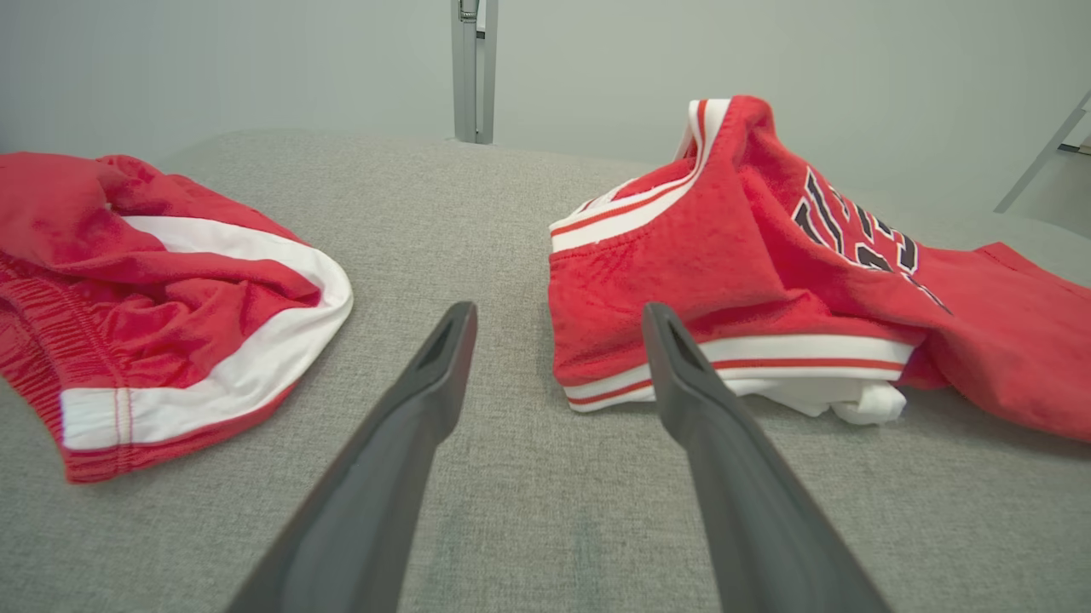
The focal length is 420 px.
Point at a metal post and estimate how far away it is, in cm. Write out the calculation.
Location: (467, 68)
Opposite edges: (452, 70), (495, 72)
Size in pixels = √((495 − 452)² + (72 − 70)²) = 43 px
True size ≈ 6.2 cm
Depth = focal length × true size ÷ size in pixels = 420 × 6.2 ÷ 43 = 60.6 cm
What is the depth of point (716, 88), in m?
0.613
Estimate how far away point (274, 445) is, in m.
0.154
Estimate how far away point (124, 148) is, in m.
0.670
